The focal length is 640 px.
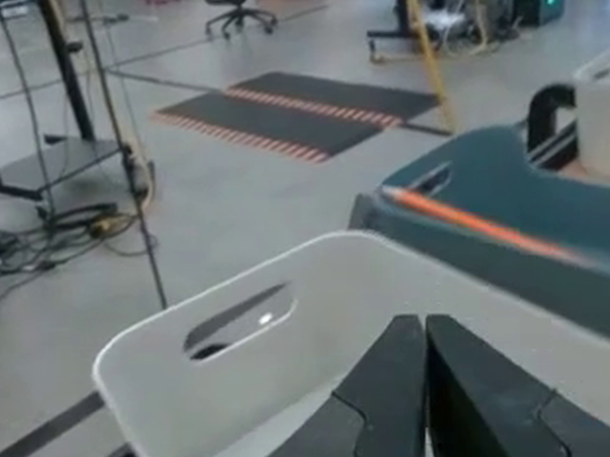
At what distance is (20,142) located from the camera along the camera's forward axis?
3.238 meters

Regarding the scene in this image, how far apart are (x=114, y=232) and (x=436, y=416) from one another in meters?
2.536

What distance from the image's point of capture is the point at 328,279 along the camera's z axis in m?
0.309

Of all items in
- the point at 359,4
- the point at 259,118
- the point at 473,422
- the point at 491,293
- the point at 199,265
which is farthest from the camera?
the point at 359,4

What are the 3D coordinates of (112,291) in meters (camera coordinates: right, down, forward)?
(-0.616, 0.204, 2.124)

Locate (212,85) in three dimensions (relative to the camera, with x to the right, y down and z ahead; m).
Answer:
(-0.594, -0.942, 4.272)

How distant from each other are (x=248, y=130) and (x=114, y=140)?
2.188 feet

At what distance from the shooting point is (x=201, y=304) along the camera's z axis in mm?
277

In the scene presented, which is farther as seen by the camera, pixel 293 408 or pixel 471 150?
pixel 471 150

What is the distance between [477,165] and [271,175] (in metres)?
2.429

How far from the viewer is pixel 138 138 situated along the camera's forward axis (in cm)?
350.2

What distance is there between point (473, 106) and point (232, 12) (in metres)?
3.346

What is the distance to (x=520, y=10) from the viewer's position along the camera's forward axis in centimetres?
458.5

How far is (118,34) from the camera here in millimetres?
5857

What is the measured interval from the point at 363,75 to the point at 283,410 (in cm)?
389.1

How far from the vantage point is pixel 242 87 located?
4.128 meters

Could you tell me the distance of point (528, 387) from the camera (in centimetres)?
7.5

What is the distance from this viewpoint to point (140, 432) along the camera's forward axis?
0.829ft

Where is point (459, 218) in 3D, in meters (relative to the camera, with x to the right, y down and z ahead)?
(0.085, -0.005, 0.339)

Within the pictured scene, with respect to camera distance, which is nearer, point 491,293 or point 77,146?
point 491,293

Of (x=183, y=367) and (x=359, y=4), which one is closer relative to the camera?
(x=183, y=367)

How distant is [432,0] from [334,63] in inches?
40.43

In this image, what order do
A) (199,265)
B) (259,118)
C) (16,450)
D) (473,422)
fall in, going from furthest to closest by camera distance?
(259,118) > (199,265) > (16,450) > (473,422)
